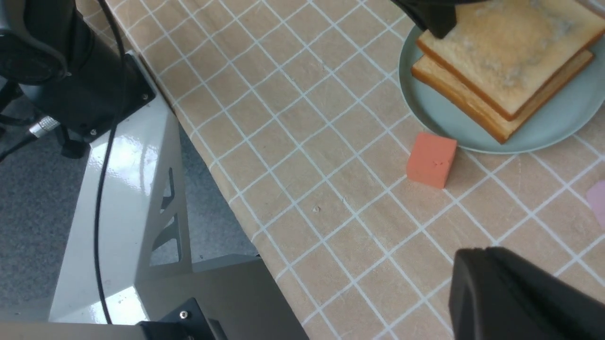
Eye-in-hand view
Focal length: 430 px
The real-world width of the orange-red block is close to 3.5 cm.
